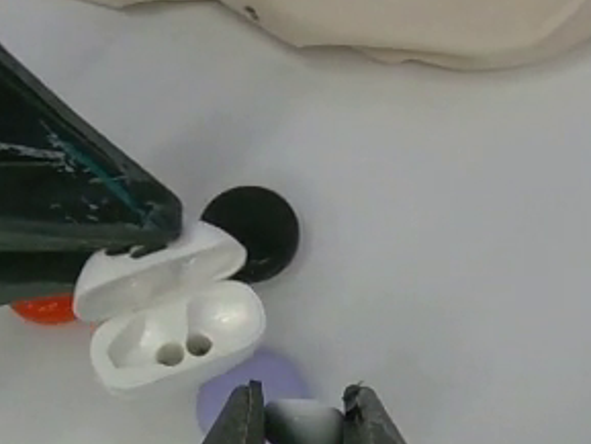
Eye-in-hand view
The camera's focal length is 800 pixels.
Pixel (510, 138) lies at roughly 415 mm from the camera.
The camera sees pixel (46, 23) at a depth of 472 mm.
Pixel (538, 365) and pixel (46, 23) sit about 330 mm from each other.
